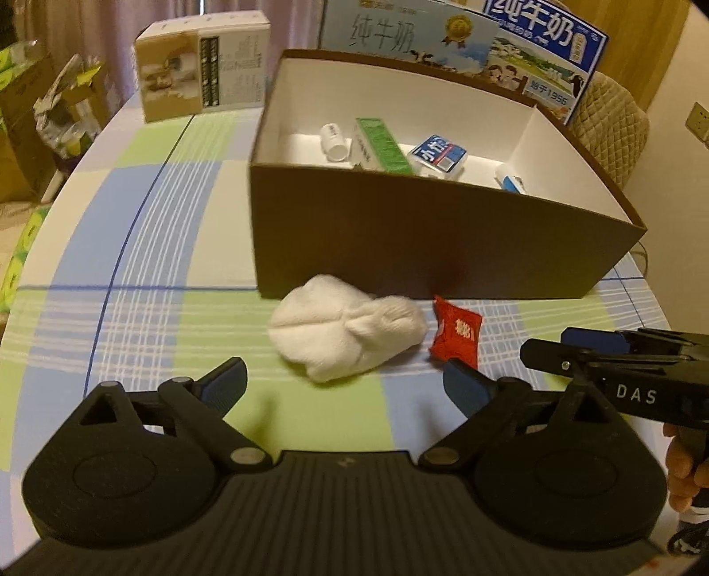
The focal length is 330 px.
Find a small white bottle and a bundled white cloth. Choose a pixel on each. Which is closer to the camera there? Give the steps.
Small white bottle: pixel (333, 142), depth ≈ 34.7 cm
Bundled white cloth: pixel (346, 336), depth ≈ 18.5 cm
Depths: 18.5 < 34.7
Closer to the camera: bundled white cloth
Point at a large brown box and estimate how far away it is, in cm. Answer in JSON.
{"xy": [421, 247], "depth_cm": 21.4}
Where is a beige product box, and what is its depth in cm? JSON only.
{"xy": [202, 71], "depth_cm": 34.4}
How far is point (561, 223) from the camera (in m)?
0.201
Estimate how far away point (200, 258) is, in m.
0.260
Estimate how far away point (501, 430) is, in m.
0.069
